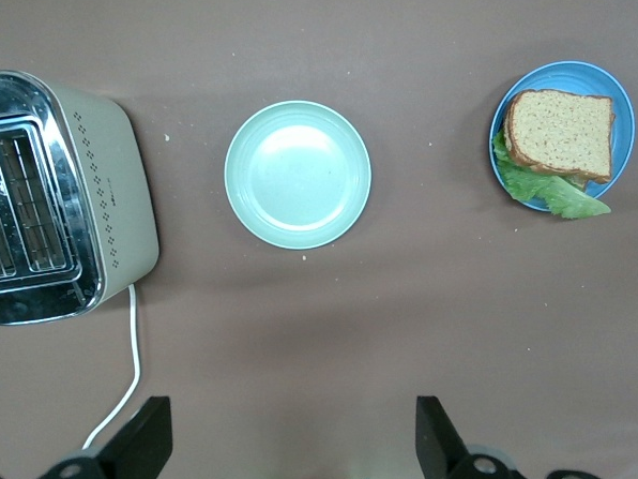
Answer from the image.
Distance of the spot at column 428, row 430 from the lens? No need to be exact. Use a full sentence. Seen from the camera, the spot at column 428, row 430 lies at a depth of 5 in.
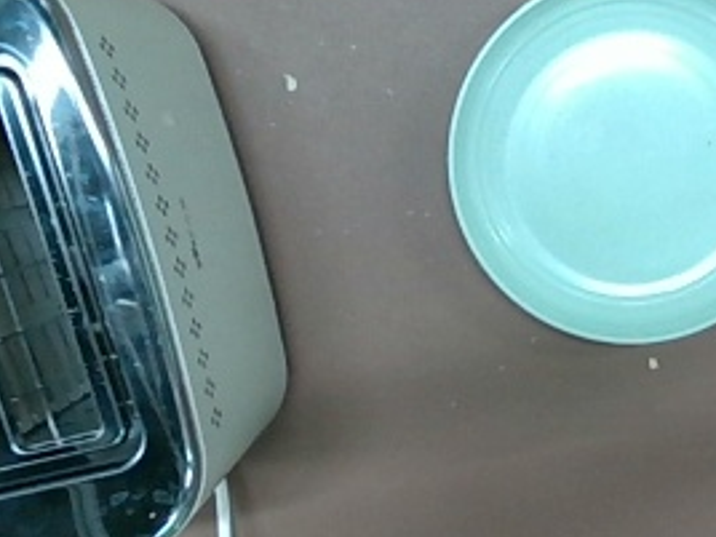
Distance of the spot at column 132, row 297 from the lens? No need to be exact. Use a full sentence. Seen from the camera, the spot at column 132, row 297 lies at a depth of 17 in.
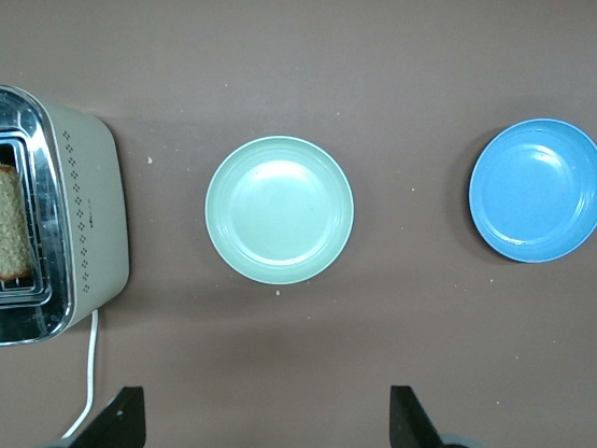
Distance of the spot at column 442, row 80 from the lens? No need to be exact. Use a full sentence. Seen from the camera, the spot at column 442, row 80 lies at a depth of 23 in.
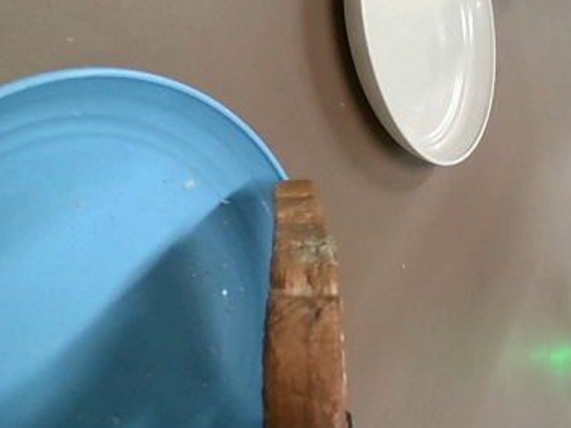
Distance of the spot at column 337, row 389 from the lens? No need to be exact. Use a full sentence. Seen from the camera, the spot at column 337, row 389 lies at a depth of 5 in.
